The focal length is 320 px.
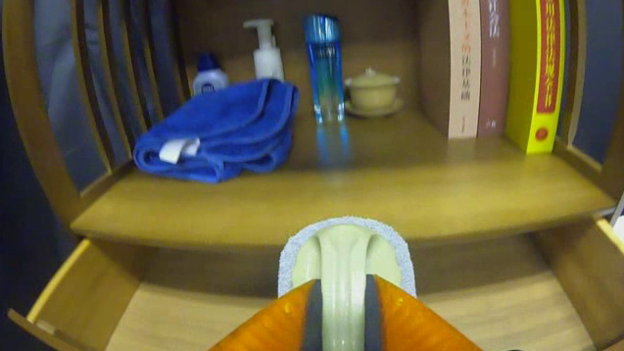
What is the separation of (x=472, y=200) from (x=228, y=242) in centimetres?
21.3

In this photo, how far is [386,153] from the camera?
0.37 meters

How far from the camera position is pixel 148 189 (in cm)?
35.2

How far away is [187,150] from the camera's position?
0.34 meters

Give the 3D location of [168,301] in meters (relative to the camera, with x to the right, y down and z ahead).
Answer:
(-0.176, 0.177, 0.336)

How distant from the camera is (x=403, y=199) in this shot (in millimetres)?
277

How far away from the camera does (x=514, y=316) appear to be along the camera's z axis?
0.25 m

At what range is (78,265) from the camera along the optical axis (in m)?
0.27

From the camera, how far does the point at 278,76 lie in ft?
1.71

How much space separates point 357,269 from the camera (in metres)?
0.14

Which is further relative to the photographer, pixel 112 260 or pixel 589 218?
pixel 112 260

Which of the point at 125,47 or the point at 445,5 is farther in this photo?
the point at 125,47

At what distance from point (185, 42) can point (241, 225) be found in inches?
18.34

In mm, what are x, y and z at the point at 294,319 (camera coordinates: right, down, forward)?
(-8, 61, 107)

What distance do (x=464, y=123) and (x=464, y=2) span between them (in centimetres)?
17.9

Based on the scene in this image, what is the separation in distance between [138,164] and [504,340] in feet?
1.55

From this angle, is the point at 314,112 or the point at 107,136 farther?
the point at 314,112
